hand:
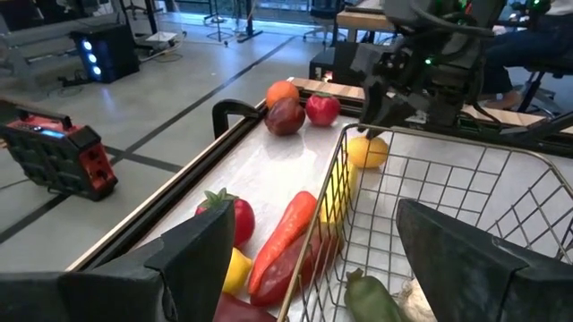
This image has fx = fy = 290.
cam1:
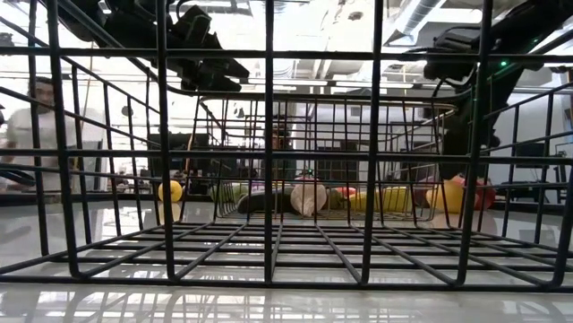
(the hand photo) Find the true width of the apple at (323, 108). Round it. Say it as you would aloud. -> seven centimetres
